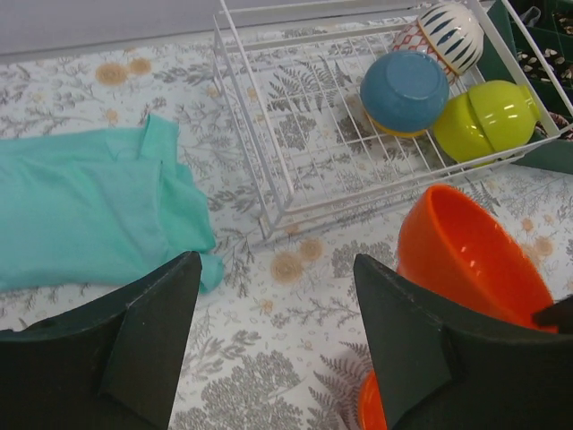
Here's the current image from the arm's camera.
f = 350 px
Compared with panning right, does panning the camera left carry more or less chance of the blue bowl at column 405, row 89 blocking the middle of the view? Return JSON.
Answer: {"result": "less"}
If you stood behind the camera looking the way it points, which hand would be on the side of the teal cloth at column 102, row 205: left or right? Return JSON.
Answer: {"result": "left"}
